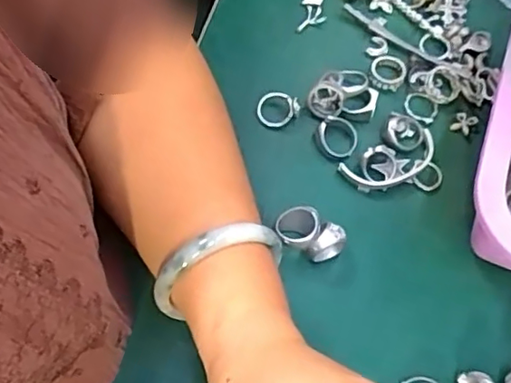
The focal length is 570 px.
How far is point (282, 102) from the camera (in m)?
0.357
